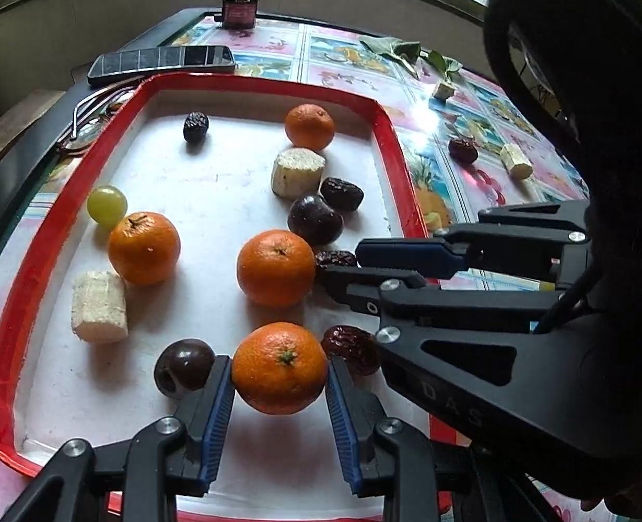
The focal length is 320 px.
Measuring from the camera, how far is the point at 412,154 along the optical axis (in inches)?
10.66

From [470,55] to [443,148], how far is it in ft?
4.019

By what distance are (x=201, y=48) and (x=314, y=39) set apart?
20.2 centimetres

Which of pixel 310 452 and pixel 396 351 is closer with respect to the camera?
pixel 396 351

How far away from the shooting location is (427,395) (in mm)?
73

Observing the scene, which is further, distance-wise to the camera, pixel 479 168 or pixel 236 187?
pixel 479 168

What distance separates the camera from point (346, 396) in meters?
0.091

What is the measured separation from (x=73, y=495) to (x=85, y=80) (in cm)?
39.4

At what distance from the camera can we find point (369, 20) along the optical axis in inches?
38.56

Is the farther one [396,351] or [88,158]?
[88,158]

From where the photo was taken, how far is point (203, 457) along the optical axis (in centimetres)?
6.4

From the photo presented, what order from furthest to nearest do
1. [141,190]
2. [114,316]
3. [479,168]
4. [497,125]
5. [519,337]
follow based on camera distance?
[497,125]
[479,168]
[141,190]
[114,316]
[519,337]

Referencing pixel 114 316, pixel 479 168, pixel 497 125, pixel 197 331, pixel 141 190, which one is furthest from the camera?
pixel 497 125

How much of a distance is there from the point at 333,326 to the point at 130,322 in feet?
0.314

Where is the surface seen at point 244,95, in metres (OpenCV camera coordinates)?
(-0.061, -0.142, 0.244)

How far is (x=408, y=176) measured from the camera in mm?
200

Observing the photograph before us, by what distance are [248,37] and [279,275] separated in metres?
0.430

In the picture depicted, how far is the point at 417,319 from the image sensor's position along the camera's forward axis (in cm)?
9.5

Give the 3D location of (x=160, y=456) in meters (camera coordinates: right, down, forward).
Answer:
(-0.036, 0.045, 0.058)

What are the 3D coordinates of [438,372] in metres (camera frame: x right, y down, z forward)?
(0.028, 0.025, 0.069)

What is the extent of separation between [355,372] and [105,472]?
109 mm

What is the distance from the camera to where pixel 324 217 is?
6.52 inches

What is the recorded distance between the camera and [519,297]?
76mm
